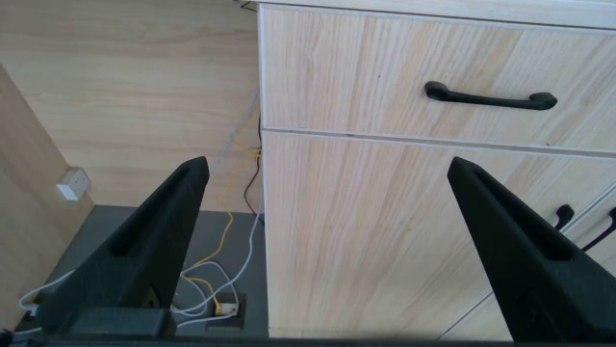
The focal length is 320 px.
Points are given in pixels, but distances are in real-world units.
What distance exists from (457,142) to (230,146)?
79.5 centimetres

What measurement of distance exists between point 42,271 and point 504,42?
1.288 m

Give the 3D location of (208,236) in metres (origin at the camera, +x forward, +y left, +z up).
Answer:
(1.148, 0.328, -0.158)

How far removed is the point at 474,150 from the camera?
10.84 inches

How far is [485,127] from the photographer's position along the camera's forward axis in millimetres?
256

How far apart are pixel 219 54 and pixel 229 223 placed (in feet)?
1.999

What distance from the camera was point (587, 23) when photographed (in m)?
0.192

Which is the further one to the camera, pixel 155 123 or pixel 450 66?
pixel 155 123

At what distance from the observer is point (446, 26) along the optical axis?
19.6cm

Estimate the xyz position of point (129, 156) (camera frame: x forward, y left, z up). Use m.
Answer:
(1.036, 0.549, 0.115)

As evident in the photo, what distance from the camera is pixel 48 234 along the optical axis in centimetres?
102.3

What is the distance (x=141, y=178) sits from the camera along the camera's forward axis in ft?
3.650

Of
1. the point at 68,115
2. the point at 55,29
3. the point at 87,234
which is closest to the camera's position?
the point at 55,29

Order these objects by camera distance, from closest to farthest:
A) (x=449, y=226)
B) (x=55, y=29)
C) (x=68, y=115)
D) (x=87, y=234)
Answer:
(x=449, y=226), (x=55, y=29), (x=68, y=115), (x=87, y=234)

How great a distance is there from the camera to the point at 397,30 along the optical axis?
0.200 metres

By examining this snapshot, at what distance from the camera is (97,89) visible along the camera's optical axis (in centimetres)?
86.0

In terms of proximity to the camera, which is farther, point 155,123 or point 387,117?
point 155,123

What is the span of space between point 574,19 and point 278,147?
8.57 inches

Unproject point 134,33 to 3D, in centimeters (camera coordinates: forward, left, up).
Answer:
(74.5, 38.7, 37.1)

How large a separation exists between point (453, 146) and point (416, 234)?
139 mm

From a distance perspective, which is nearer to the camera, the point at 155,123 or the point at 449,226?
the point at 449,226

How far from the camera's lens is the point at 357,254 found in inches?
16.80

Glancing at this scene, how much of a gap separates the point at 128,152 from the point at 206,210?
1.086ft
